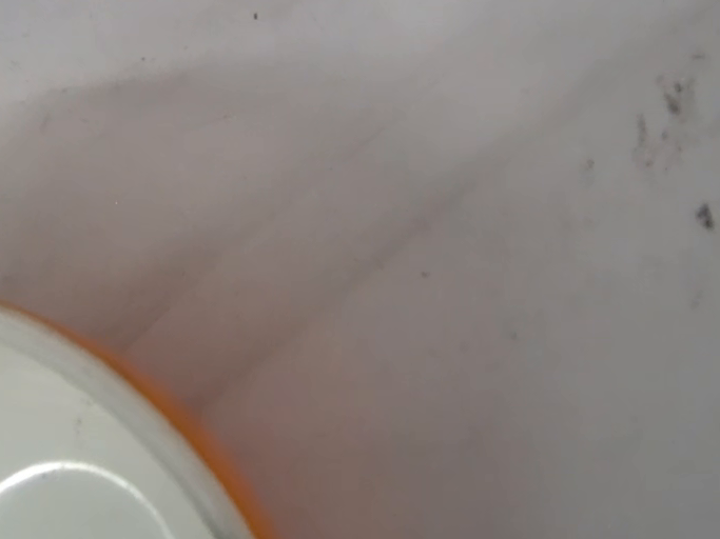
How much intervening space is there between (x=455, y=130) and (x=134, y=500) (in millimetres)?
90

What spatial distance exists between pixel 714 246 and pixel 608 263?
0.016 meters

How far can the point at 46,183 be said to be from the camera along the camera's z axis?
14.1 cm

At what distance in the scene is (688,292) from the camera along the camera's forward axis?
0.421 ft

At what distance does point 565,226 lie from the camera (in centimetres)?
13.0

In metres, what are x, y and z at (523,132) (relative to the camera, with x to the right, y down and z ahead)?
(0.028, -0.024, 0.130)

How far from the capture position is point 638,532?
0.131 meters

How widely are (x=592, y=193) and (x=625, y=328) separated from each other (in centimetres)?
2.2

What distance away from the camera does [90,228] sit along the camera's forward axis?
140mm

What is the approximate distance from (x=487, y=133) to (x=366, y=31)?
29 mm

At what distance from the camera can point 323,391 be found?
0.136 m

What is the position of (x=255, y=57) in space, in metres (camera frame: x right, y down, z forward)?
(-0.021, -0.040, 0.135)

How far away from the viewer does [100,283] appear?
140 mm

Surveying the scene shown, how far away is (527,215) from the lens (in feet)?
0.428

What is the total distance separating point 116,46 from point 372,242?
6.5 cm

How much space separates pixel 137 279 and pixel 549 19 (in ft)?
0.297

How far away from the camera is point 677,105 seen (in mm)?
127

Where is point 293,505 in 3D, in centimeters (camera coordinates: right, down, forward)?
(-1.4, 4.1, 13.7)
